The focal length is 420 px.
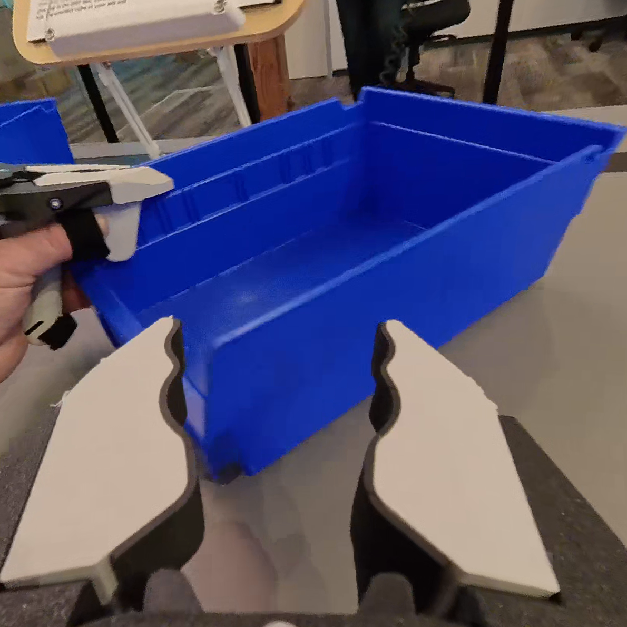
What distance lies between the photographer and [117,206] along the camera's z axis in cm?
28.1

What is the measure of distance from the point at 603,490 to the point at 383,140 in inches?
12.39

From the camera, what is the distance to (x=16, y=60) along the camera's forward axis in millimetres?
5021

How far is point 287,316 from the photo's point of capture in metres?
0.160

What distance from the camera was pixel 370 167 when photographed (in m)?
0.424

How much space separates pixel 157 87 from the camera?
4.531 meters

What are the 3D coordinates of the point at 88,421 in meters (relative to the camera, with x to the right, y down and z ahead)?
(-0.046, 0.022, 0.080)

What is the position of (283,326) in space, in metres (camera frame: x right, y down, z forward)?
(-0.013, 0.006, 0.162)

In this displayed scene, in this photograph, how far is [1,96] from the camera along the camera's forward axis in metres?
4.733

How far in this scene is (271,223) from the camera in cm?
38.4

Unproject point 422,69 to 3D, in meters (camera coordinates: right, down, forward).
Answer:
(0.815, -1.893, 3.689)

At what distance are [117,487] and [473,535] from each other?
5.8 centimetres

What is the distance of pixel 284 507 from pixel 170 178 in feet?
0.774

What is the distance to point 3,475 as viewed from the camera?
6.7 cm

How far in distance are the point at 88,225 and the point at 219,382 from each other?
0.172 meters

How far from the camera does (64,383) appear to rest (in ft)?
0.989
